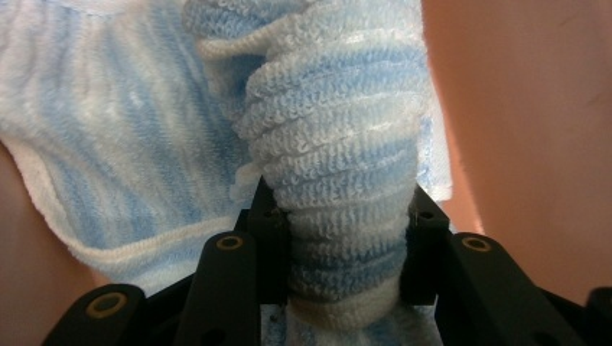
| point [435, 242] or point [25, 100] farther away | point [25, 100] |
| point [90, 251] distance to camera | 4in |
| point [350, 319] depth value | 3in |
